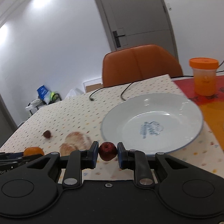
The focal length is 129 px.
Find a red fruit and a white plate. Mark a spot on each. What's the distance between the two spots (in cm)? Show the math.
Red fruit: pixel (107, 151), depth ≈ 12.1 cm
White plate: pixel (182, 110), depth ≈ 24.8 cm
Difference in the image plane ≈ 16.8 cm
Depth difference = 24.8 - 12.1 = 12.7 cm
Total distance = √(difference in the image plane² + depth difference²) = √(16.8² + 12.7²) = 21.1 cm
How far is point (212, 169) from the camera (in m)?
0.132
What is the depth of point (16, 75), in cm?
188.6
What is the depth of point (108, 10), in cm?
124.4
